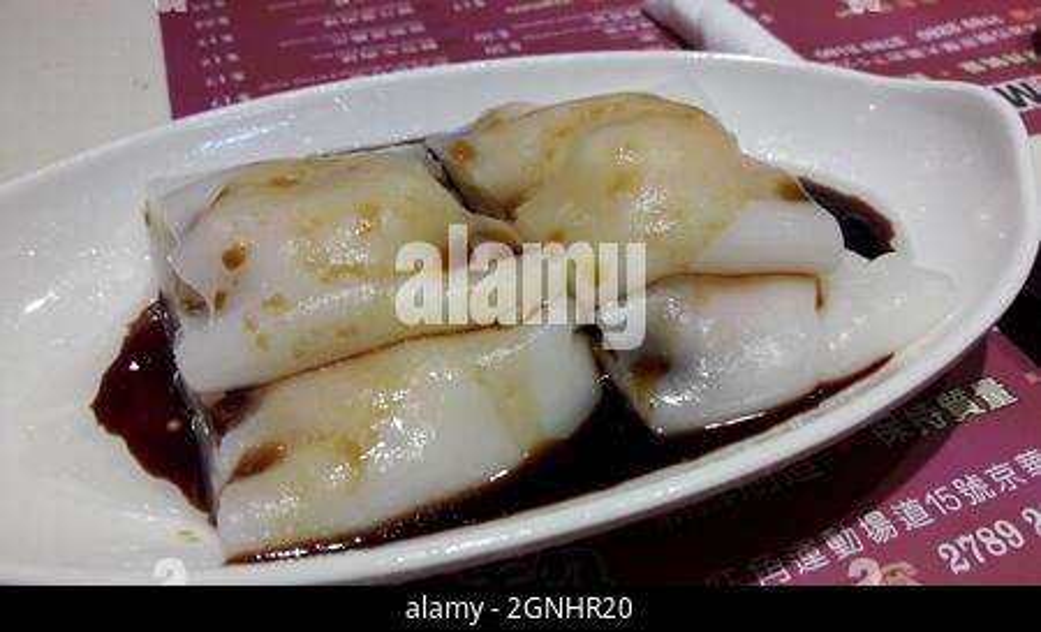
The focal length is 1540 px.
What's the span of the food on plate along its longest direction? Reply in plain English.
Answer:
I'd say 175 millimetres.
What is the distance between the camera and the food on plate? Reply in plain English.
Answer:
312 millimetres, roughly.
